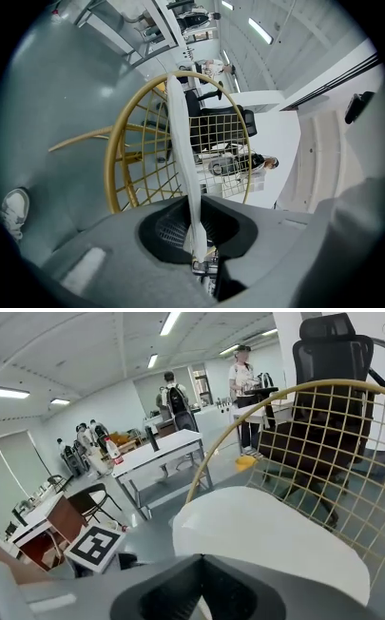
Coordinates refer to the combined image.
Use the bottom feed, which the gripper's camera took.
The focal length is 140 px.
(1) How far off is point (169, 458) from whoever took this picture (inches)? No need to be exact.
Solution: 41 inches
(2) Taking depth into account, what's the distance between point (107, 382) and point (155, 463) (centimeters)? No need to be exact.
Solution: 609 centimeters
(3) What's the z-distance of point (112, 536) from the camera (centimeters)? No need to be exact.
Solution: 16 centimeters
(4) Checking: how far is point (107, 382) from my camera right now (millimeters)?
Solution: 4990 millimeters
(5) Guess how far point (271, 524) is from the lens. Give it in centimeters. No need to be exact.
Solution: 27 centimeters
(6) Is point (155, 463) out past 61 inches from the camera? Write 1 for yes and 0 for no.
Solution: 0
